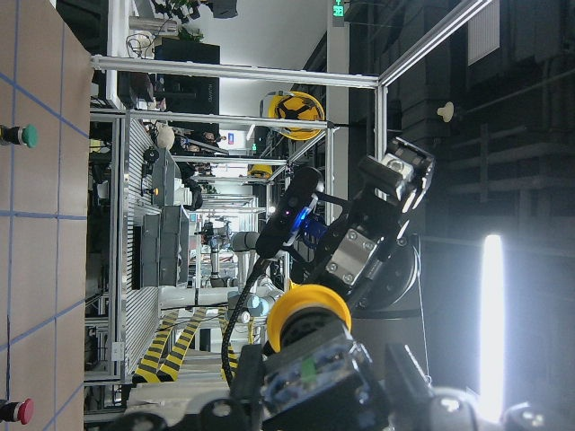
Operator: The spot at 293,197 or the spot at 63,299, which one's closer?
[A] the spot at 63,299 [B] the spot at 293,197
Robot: [B]
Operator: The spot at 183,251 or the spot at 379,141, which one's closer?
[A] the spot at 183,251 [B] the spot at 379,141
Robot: [B]
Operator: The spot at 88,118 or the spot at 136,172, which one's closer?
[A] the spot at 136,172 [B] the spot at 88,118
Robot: [B]
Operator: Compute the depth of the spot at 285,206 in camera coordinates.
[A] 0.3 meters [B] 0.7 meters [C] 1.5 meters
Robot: [A]
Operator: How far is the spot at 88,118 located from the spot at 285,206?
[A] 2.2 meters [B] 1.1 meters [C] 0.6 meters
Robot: [B]
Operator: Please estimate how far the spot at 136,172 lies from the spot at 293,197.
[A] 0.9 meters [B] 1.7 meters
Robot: [B]
